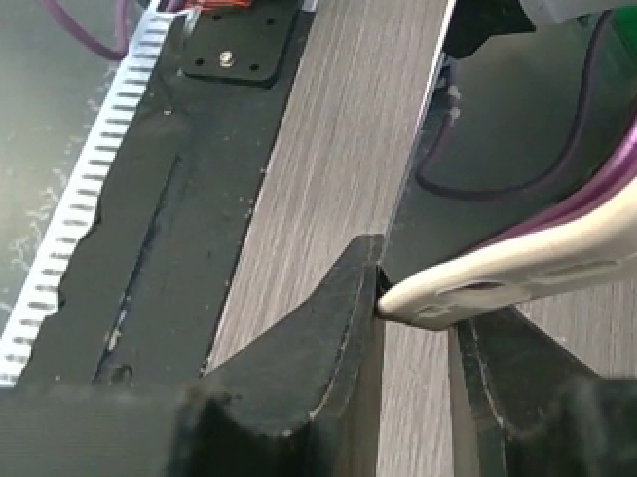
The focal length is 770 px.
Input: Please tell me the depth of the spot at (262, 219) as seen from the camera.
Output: ~48.4 centimetres.
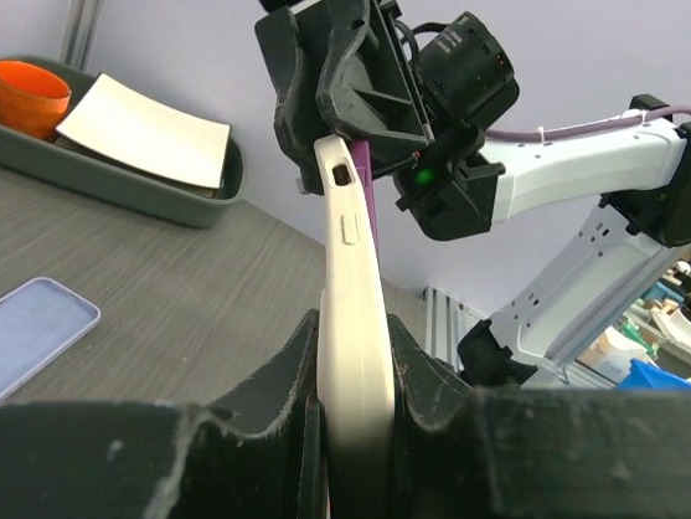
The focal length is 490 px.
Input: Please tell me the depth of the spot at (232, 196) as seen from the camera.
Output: ~71.3 centimetres.
